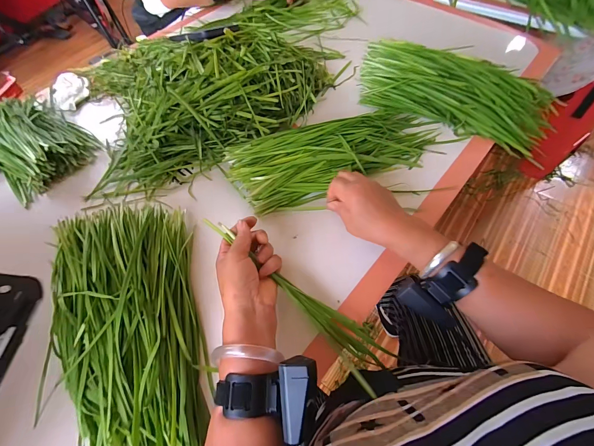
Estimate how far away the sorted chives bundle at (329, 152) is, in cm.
47.0
